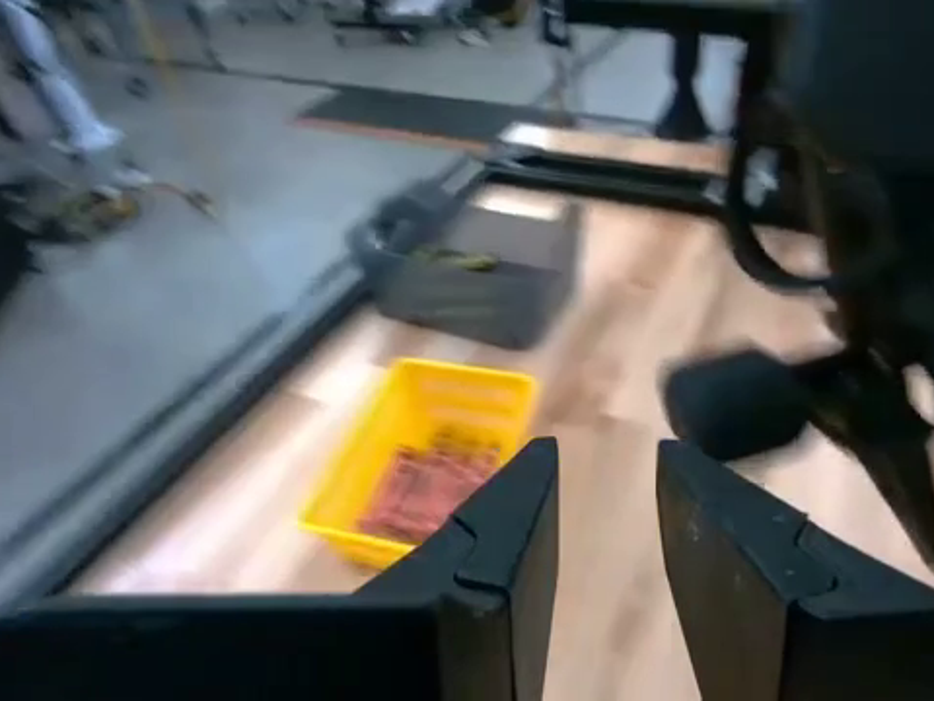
Looking at this wrist camera image, in which direction, left or right, would the grey bin at column 497, row 308 have to be shifted to sit in line with the gripper?
A. right
B. left
Answer: A.
Going from the yellow bin at column 471, row 400 to the grey bin at column 497, row 308, what are the camera-frame left/right, up/down and forward/back distances?
A. 1.4 cm right, then 7.4 cm up, then 5.8 cm forward
B. 1.4 cm right, then 7.4 cm down, then 5.8 cm forward
Answer: A.
